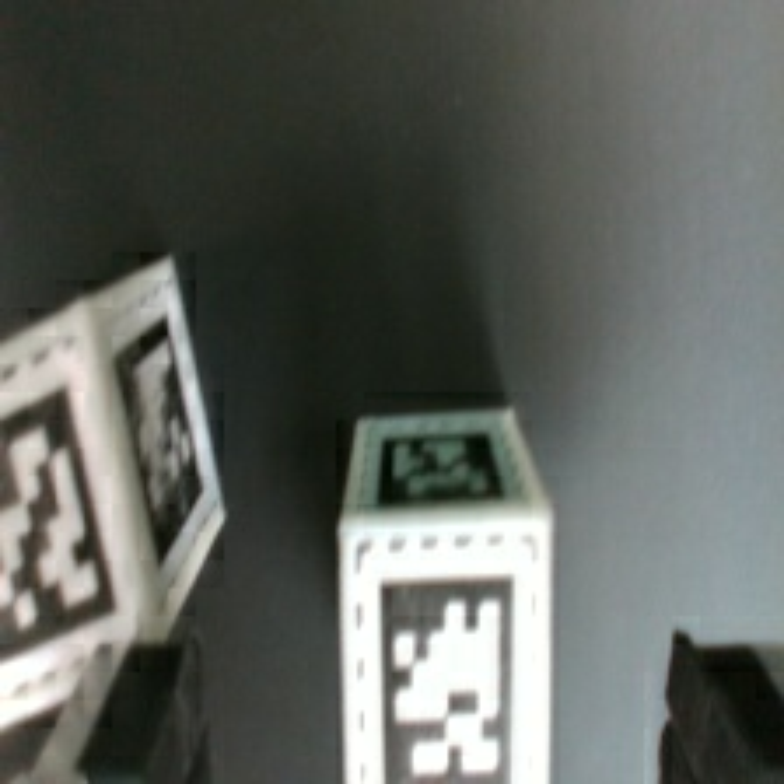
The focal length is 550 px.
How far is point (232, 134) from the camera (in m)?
0.10
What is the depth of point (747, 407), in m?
0.11
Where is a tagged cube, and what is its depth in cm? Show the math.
Location: (446, 519)
Opposite edges: (341, 596), (551, 596)
Size in pixels = 551 - 341 = 210 px
True size ~ 3.1 cm
Depth = focal length * true size / size in pixels = 550 * 3.1 / 210 = 8.1 cm
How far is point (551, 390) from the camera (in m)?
0.11
